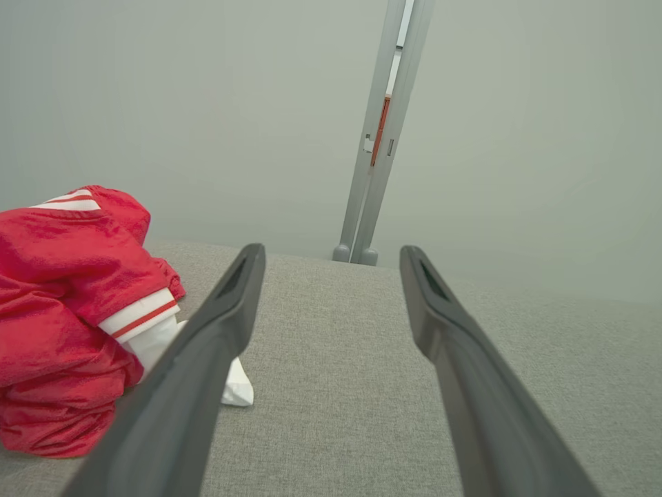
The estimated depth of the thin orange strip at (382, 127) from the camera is 27.4in.
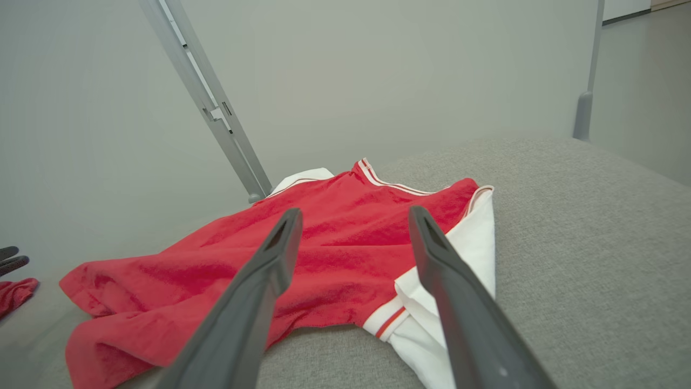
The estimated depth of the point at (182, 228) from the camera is 17.6in.
